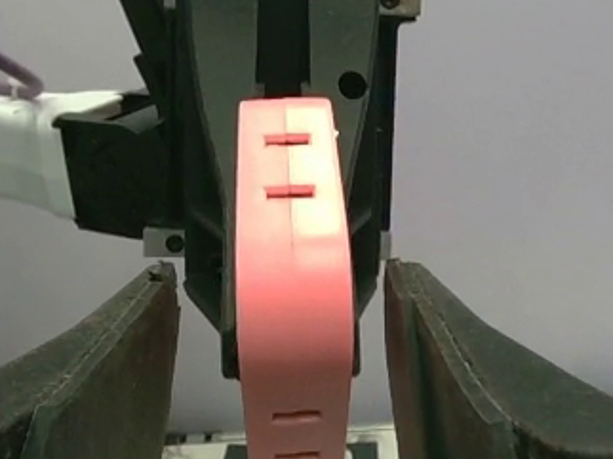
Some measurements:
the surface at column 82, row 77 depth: 735 mm
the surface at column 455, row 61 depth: 743 mm
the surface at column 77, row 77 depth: 735 mm
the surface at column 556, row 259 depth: 829 mm
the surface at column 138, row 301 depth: 120 mm
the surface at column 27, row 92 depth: 394 mm
